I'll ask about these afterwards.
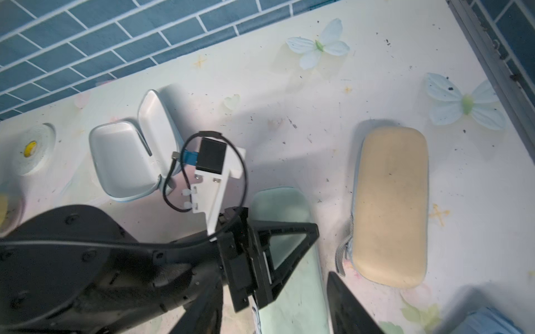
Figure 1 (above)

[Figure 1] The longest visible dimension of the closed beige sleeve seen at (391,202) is 176mm.
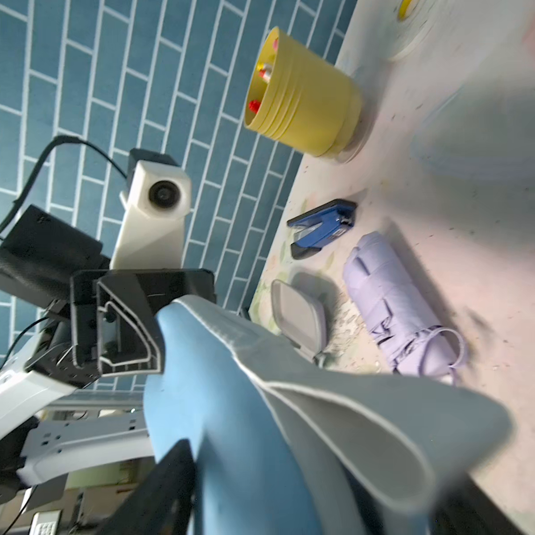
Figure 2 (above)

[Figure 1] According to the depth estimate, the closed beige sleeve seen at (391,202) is 215mm from the camera.
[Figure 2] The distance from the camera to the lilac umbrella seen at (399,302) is 289mm.
